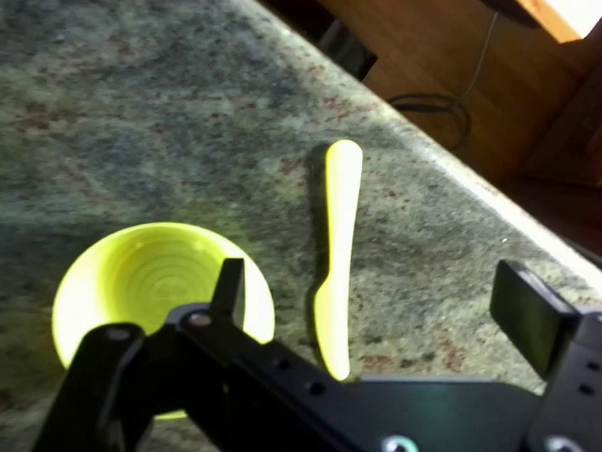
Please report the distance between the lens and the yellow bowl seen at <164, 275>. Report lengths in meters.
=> 0.294 meters
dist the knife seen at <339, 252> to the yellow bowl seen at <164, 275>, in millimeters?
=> 118 millimeters
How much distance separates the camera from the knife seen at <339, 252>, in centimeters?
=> 31.8 centimeters
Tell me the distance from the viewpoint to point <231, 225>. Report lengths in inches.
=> 11.8 inches
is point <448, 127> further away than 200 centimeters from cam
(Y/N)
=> N
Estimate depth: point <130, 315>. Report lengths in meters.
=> 0.295 meters
